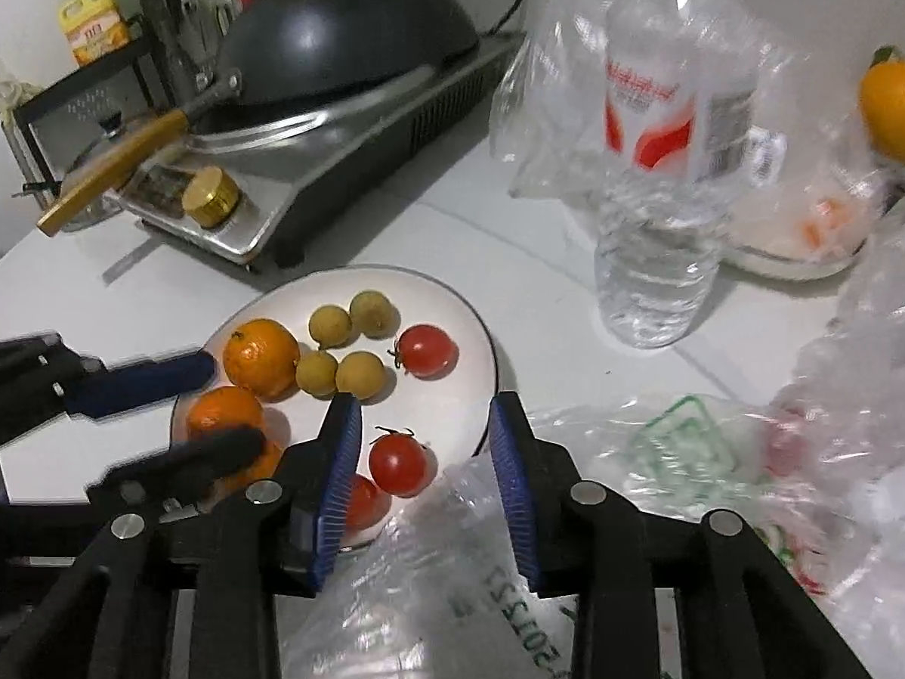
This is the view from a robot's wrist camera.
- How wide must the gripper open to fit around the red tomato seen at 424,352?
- Looks like 3.1 cm.
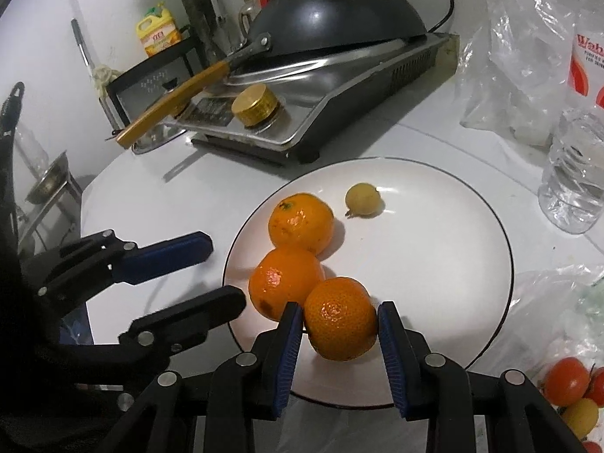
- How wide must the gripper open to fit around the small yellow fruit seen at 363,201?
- Looks like 2.6 cm.
